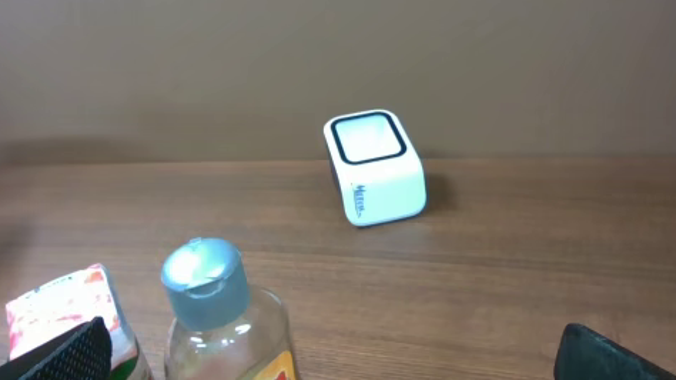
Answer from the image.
A string stretched from point (156,152) to point (462,317) would measure 583mm.
From point (451,206) to point (445,187) it is 44mm.
Of point (445,187) and point (156,152), the one in front from the camera's view is point (445,187).
The scene depth at point (645,57) is 510mm.
From the viewpoint of this photo, point (532,90) is 558mm away.
The camera sees point (462,317) at a depth of 363mm.
From where the picture was taken, point (451,206) is about 514mm away.
Seen from the camera, point (387,106) lies at a depth of 617mm.
